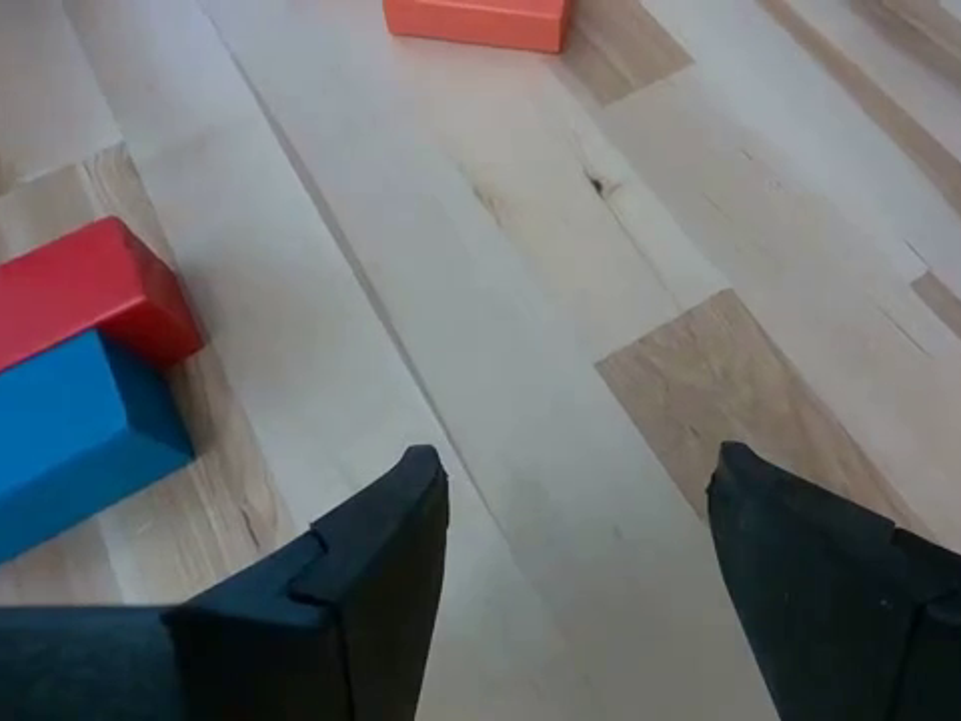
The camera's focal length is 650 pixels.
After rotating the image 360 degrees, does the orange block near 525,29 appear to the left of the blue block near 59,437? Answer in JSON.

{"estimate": "no"}

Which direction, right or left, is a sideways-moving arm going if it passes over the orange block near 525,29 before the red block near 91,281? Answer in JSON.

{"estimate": "left"}

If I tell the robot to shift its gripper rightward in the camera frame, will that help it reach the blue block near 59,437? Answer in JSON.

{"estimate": "no"}

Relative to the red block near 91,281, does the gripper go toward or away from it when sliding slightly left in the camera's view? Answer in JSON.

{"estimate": "toward"}

